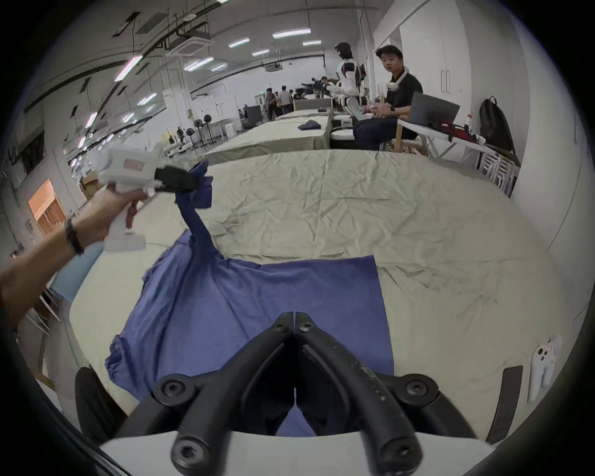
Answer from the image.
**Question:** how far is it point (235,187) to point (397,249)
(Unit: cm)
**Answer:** 59.6

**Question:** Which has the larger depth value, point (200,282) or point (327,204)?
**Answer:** point (327,204)

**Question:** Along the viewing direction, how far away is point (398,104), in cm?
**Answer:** 101.5

